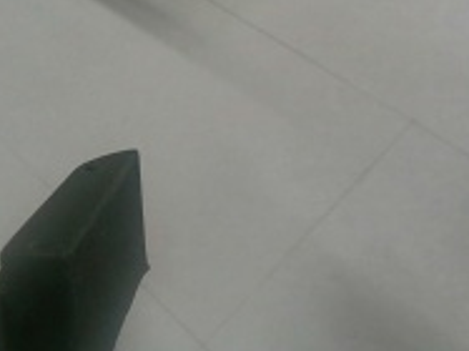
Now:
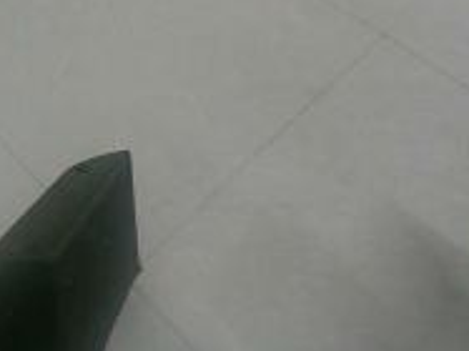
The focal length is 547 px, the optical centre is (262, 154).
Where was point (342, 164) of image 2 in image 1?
[385, 239]
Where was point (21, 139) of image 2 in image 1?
hidden
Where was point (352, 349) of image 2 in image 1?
out of view
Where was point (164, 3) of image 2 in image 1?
[219, 96]
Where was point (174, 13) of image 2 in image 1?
[228, 105]
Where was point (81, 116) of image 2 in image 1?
[154, 201]
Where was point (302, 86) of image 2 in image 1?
[345, 169]
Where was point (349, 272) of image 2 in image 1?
[398, 336]
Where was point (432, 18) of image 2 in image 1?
[456, 104]
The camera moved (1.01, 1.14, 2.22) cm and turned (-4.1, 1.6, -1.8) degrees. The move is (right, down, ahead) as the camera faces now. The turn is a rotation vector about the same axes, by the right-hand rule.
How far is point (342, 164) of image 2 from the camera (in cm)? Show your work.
In image 1: (385, 239)
Lens distortion: small
Without the rotation = (385, 239) rotated by (4.1, -1.6, 1.8) degrees = (366, 202)
Disparity in y = 202 - 164 = 38 px
Pixels from centre = 202 - 154 = 48 px
Depth = (focal length · move down - pixels from centre · move ahead) / disparity = (547 · 1.14 - 48 · 2.22) / 38 = (623.58 - 106.56) / 38 = 517.02 / 38 = 13.6 cm
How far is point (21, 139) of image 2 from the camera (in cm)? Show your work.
In image 1: hidden, so can't triangulate
Depth by eye ≈ 14.5 cm
